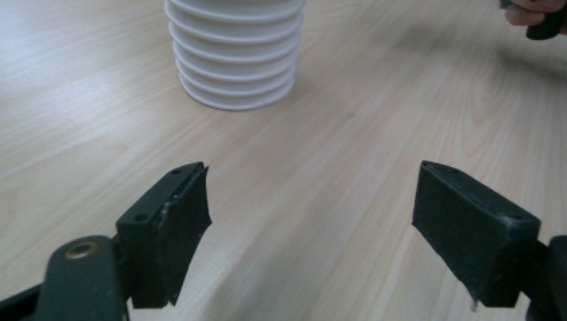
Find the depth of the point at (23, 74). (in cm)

20 cm.

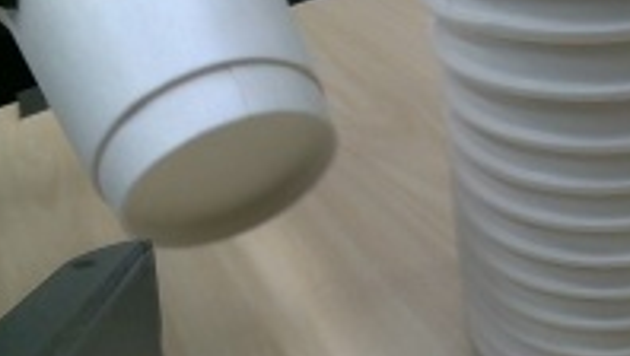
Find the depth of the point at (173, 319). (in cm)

28 cm.

